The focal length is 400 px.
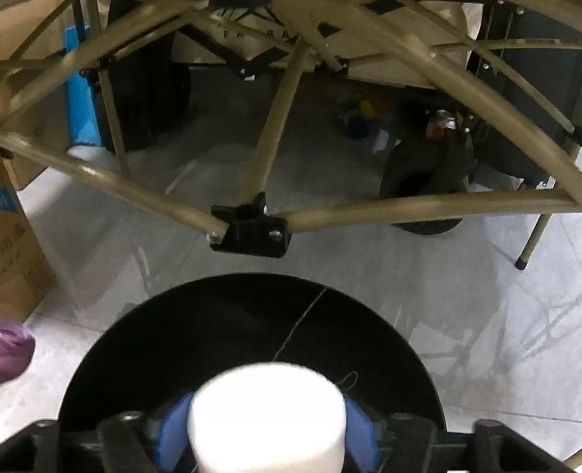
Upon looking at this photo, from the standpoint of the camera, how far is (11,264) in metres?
0.503

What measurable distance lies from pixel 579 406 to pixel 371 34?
2.075 ft

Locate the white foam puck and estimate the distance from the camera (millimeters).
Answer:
(268, 434), 102 millimeters

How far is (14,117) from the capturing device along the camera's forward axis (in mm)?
225

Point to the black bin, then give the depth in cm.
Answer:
(252,341), 29.7 cm

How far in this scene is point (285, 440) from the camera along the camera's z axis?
0.332ft

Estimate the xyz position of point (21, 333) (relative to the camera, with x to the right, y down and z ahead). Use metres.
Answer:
(-0.128, 0.041, 0.153)

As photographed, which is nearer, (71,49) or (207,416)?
(207,416)

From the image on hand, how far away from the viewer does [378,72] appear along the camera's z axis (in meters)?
0.626

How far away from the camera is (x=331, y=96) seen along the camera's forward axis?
116.4 cm

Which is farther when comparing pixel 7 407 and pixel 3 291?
pixel 3 291

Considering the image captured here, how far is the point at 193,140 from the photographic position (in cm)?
100.2

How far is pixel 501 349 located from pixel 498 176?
0.550 m

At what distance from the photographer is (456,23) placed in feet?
1.784

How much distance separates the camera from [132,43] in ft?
1.925

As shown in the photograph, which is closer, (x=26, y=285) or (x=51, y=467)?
(x=51, y=467)

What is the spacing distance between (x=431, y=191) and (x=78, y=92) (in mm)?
890

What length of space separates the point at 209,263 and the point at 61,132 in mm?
668

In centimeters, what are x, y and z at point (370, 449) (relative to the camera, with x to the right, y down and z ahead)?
(2.1, 5.3, 8.8)
